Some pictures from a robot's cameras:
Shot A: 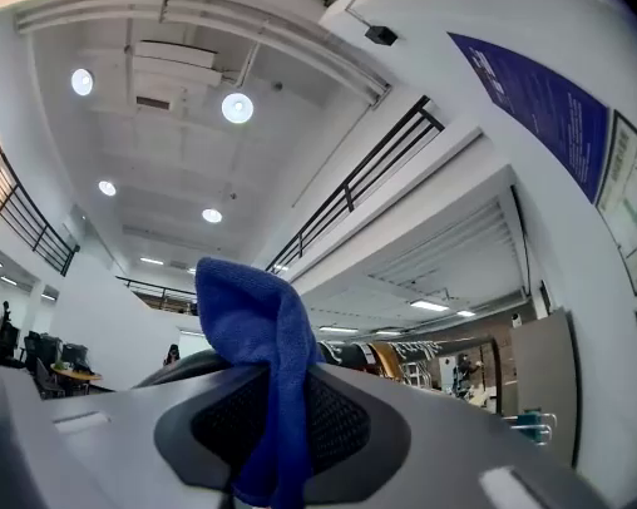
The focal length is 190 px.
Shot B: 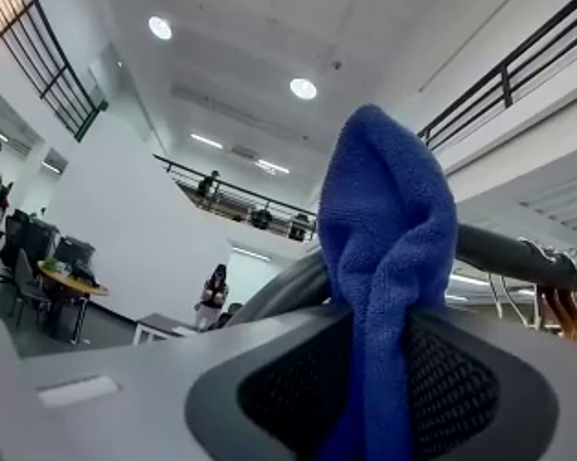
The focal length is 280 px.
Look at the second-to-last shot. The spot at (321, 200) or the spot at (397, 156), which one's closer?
spot at (397, 156)

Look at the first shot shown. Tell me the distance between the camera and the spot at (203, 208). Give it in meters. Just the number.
4.45

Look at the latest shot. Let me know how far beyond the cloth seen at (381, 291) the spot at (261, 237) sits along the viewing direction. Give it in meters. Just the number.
6.05

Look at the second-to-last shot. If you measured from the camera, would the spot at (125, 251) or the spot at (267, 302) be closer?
spot at (267, 302)

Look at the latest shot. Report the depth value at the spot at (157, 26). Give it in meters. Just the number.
4.46

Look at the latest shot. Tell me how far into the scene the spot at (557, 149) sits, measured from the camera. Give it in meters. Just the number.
0.93

